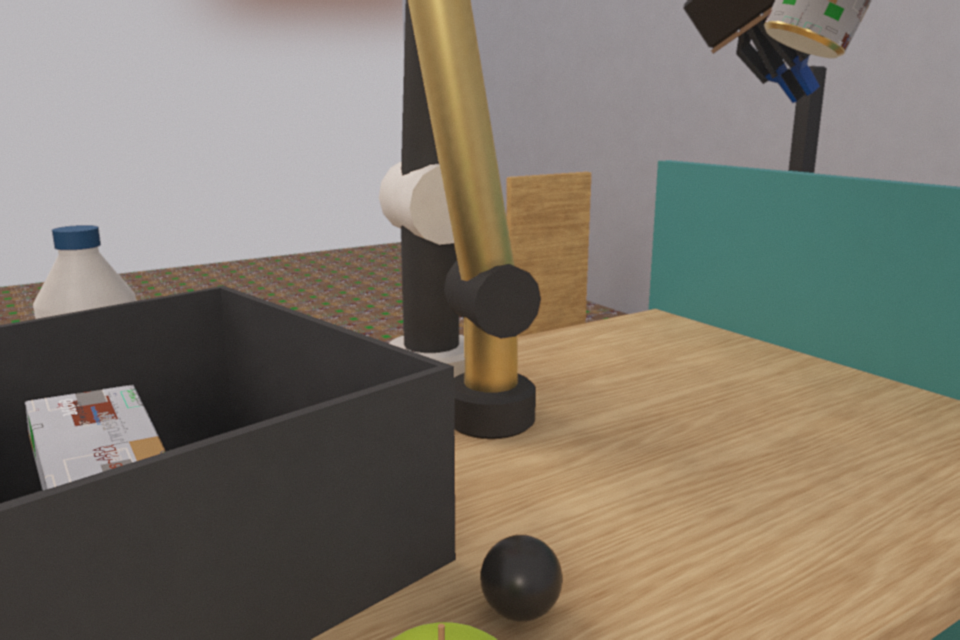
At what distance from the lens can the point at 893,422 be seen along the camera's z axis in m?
0.648

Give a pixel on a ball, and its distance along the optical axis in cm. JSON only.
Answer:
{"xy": [521, 578], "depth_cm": 38.3}

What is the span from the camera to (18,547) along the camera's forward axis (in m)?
0.282

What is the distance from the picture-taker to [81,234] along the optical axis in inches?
21.29

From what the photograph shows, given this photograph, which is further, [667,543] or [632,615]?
[667,543]

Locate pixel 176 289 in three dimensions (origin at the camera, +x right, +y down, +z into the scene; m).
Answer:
(-1.671, -0.168, 4.298)

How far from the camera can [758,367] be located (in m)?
0.778

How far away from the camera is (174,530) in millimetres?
324

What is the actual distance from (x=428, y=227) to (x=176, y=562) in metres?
0.390

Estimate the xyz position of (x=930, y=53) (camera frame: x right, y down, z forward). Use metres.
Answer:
(1.425, -0.843, 2.471)

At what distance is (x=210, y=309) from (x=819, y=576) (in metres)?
0.449

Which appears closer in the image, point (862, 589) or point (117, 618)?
point (117, 618)

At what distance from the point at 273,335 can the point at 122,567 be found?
0.252 meters

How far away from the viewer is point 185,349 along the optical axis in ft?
1.910

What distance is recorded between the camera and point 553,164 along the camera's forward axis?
414.4 cm

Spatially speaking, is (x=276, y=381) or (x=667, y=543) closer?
(x=667, y=543)

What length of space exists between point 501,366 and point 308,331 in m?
0.166

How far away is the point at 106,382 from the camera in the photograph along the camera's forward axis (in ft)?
1.790
